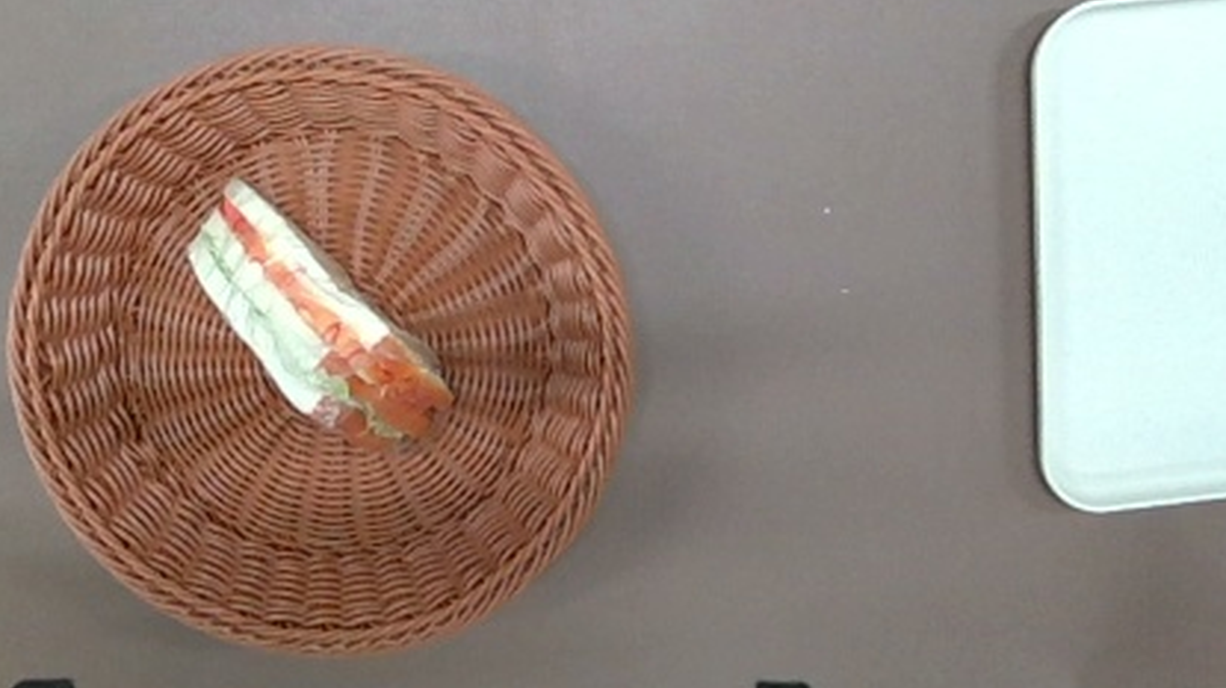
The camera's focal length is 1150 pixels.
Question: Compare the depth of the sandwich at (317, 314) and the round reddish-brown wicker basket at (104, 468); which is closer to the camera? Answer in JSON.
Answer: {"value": "sandwich"}

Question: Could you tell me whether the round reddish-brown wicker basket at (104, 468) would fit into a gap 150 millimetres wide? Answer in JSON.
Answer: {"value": false}

